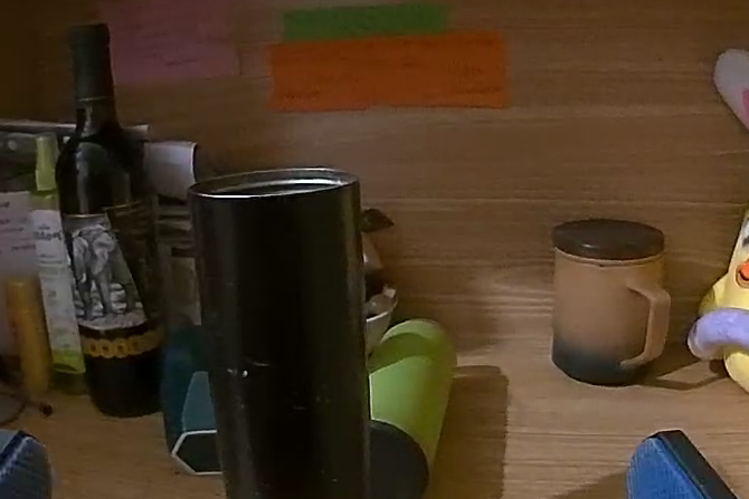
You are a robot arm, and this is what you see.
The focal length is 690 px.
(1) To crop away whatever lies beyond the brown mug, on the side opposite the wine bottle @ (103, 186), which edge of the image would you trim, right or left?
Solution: right
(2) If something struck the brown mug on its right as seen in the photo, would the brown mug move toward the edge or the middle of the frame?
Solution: the middle
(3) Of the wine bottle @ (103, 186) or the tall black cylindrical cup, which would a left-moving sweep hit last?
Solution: the wine bottle
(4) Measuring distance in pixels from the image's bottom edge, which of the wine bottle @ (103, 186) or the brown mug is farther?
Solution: the wine bottle
